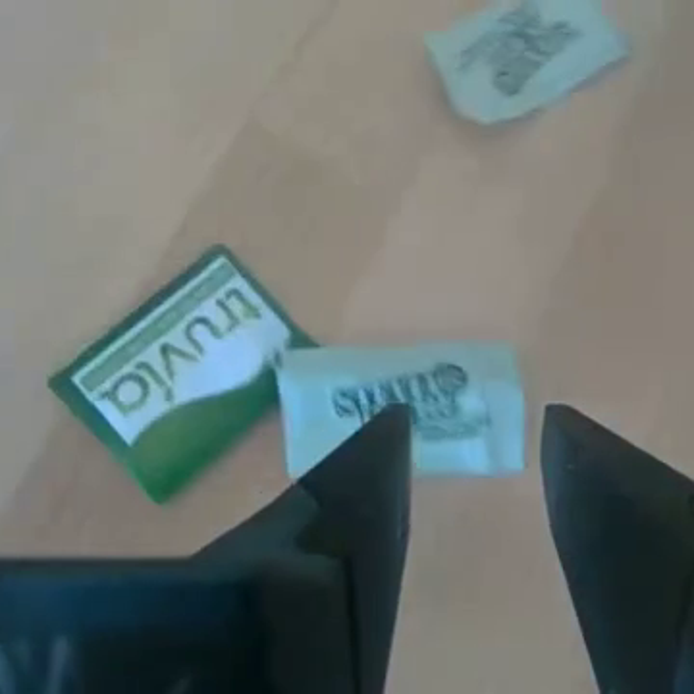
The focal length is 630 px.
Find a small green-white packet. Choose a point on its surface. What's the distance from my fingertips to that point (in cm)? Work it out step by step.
Where the fingertips would meet: at (478, 452), depth ≈ 10.9 cm
Small green-white packet: at (166, 386), depth ≈ 15.1 cm
Ahead = object depth − fingertip depth = 15.1 − 10.9 = 4.2 cm
Right of the fingertips ≈ -7.1 cm
Down from the fingertips ≈ -0.9 cm
Straight-line distance = √(ahead² + right² + down²) = √(4.2² + (-7.1)² + (-0.9)²) = 8.3 cm
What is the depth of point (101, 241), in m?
0.156
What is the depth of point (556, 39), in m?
0.187
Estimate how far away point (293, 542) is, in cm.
6.1
